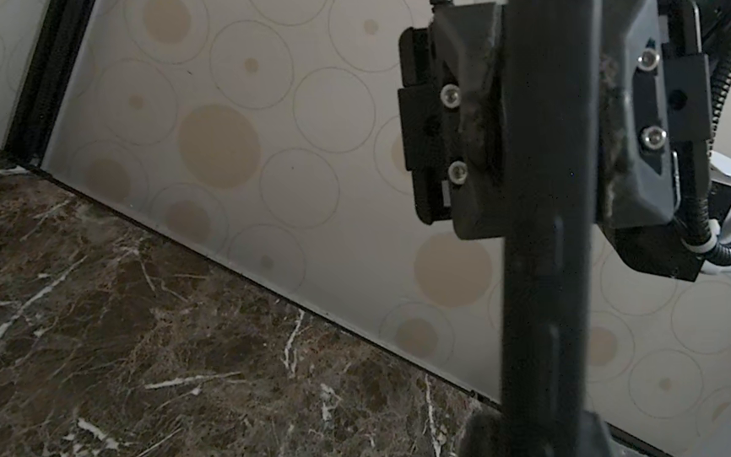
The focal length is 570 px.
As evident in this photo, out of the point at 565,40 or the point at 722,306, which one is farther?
the point at 722,306

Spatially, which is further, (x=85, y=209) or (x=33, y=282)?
(x=85, y=209)

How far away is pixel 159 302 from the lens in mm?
699

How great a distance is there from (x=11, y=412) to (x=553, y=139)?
0.59 meters

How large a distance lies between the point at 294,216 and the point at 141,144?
208 mm

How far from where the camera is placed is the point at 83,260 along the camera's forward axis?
71.0 centimetres

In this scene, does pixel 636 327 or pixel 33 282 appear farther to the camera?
pixel 636 327

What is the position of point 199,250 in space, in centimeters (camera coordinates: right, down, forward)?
(-20.4, 1.9, 86.4)

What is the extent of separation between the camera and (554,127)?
62mm

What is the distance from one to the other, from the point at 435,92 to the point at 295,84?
22.61 inches

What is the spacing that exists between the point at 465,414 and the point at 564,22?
0.70m

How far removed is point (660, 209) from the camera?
0.14m

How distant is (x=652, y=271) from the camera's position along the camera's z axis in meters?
0.27

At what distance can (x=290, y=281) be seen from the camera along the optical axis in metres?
0.84

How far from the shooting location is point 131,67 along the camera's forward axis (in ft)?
2.60

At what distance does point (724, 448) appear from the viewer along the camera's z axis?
16.24 inches

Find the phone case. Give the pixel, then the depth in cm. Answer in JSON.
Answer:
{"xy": [544, 281], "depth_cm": 6.6}

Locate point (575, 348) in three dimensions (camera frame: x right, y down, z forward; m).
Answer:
(0.025, 0.014, 0.068)
